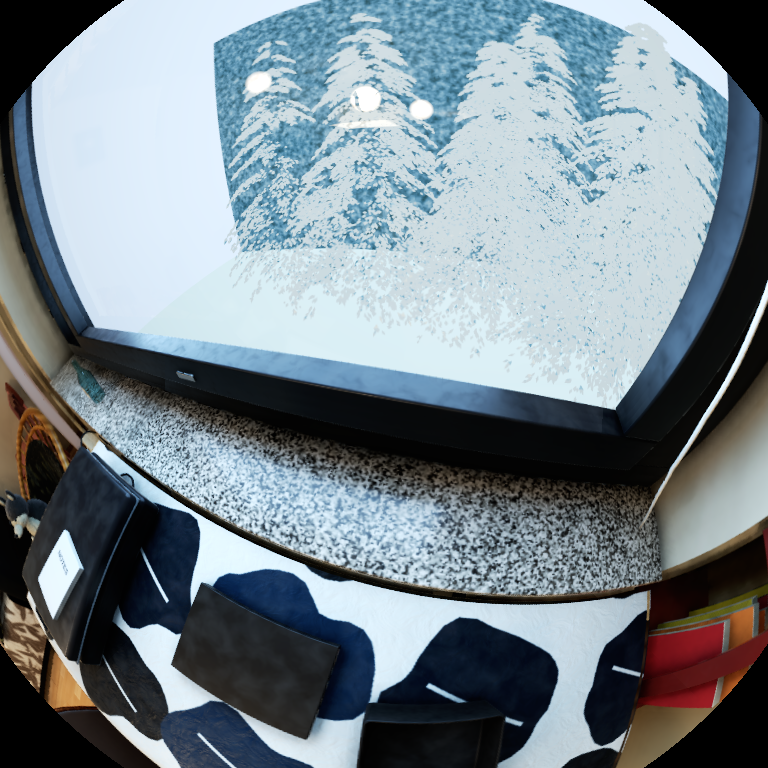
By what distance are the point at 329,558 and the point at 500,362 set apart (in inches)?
262.65

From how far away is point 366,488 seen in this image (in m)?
0.453

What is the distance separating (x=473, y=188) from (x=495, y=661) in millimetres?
6557

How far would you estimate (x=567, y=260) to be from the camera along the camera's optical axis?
437.2 centimetres

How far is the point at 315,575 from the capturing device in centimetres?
36.2

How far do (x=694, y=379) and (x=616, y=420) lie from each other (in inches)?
5.72

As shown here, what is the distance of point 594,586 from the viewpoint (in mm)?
287

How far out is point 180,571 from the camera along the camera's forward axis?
0.330 m

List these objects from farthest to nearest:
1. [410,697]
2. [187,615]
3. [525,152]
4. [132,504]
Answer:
[525,152], [132,504], [187,615], [410,697]

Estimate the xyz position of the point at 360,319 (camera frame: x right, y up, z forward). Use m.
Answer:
(-0.654, 1.796, 7.623)

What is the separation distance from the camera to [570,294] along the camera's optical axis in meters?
4.041

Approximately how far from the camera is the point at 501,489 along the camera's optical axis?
44.1cm

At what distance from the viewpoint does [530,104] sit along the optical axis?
10.732ft

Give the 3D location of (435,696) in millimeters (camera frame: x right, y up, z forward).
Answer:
(75, -452, 214)

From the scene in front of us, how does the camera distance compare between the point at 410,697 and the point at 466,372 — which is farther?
the point at 466,372

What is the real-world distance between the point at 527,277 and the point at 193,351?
625.4 centimetres

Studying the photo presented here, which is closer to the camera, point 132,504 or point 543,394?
point 132,504

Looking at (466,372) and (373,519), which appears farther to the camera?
(466,372)

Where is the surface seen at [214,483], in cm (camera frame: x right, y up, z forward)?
(-32.6, -19.1, 44.6)

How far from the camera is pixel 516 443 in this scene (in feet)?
1.198

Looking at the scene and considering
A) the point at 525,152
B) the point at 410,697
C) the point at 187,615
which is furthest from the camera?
the point at 525,152

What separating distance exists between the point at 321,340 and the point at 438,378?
271.46 inches

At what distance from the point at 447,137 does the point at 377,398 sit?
11.985 metres
